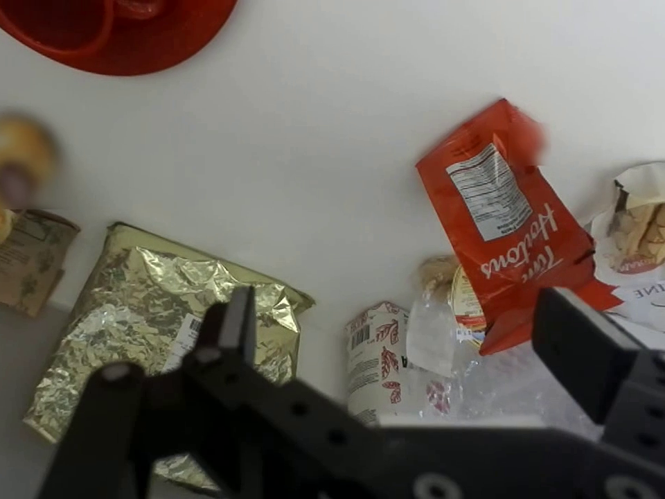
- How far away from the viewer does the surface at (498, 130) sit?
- 43.3 cm or so.
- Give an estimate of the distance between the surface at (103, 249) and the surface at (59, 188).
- Straight line: 8.9 cm.
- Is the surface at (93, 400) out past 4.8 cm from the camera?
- yes
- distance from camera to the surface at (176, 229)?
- 60.9 cm or so.
